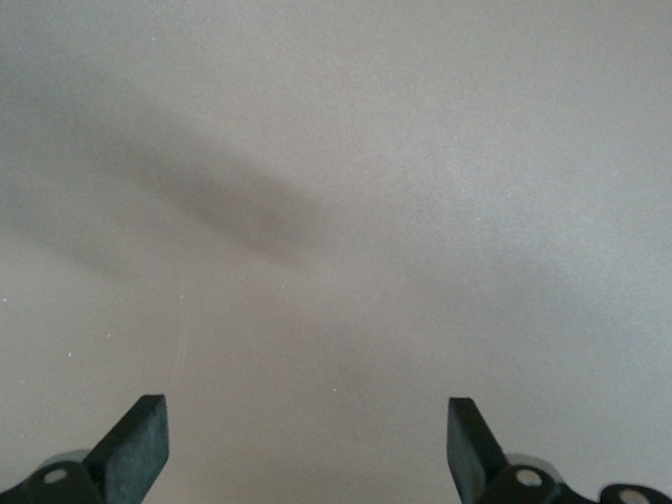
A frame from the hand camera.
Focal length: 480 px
> For this image, determine the depth of point [38, 105].
1) 10.3 cm
2) 21.2 cm
2) 21.2 cm
> Could you estimate how far point [420, 130] is from the camera?
1) 23.4 cm
2) 12.0 cm
1) 23.4 cm
> Distance between point [38, 105] and point [478, 212] please
1) 10.1 cm
2) 4.7 cm
3) 21.8 cm
3) 21.8 cm
> How far away does point [294, 153] sit from the point where this was shot?
1) 11.1 cm
2) 48.1 cm
3) 23.1 cm
4) 5.3 cm
3) 23.1 cm
> How far does the camera sit from point [667, 327]?
1) 28.9 cm
2) 13.5 cm
3) 6.3 cm
1) 28.9 cm
> Please compute the straight-line distance between point [6, 374] and point [294, 153].
1) 5.9 cm
2) 19.4 cm
3) 10.7 cm
4) 35.1 cm
2) 19.4 cm
> How far is point [6, 374] from where the picture was taken?
1) 10.3 cm
2) 25.4 cm
3) 16.1 cm
2) 25.4 cm
> What's the range from the camera to point [478, 212]?
1) 49.7 cm
2) 35.3 cm
3) 25.1 cm
3) 25.1 cm
